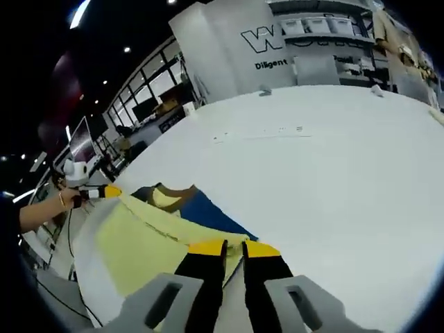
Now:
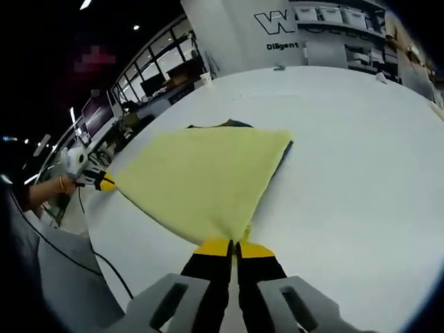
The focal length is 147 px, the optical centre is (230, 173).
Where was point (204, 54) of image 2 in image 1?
[193, 77]
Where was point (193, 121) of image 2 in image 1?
[163, 174]
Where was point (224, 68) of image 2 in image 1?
[213, 91]
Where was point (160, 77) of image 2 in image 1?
[153, 101]
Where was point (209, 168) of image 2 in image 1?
[164, 261]
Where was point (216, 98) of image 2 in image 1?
[193, 138]
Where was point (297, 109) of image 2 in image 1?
[279, 165]
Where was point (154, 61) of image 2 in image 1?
[146, 84]
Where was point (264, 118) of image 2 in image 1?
[235, 182]
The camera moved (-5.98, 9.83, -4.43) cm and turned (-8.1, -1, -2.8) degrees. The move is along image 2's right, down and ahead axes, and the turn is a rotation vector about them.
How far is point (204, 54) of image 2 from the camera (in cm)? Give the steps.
Match in image 1: (193, 77)
Lens distortion: too large to triangulate
Depth ≈ 185.2 cm
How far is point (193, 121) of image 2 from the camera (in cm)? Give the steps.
Match in image 1: (163, 174)
Lens distortion: too large to triangulate
Depth ≈ 41.1 cm
